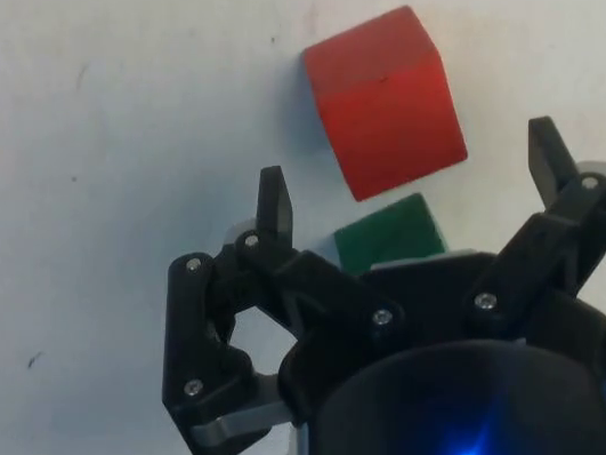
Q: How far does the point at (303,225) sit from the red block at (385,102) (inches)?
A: ~4.2 inches.
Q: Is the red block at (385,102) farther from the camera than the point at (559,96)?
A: No.
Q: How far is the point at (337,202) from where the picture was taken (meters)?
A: ~0.343 meters.
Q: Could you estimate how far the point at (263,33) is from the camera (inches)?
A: ~11.4 inches.
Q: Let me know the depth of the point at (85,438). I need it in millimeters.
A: ~431 millimeters.
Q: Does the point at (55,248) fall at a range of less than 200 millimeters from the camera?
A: No.
